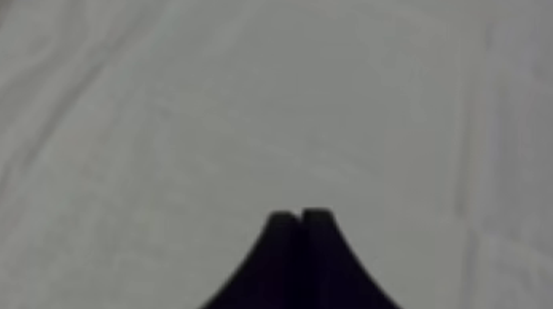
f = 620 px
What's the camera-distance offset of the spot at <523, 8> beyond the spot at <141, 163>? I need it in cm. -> 18.9 centimetres
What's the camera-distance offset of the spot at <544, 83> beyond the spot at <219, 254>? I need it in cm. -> 15.4 centimetres
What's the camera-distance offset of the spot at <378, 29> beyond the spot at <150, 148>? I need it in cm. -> 10.8 centimetres
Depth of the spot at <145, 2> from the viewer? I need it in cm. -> 40.5 centimetres
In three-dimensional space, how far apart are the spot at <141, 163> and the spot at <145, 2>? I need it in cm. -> 13.5 centimetres
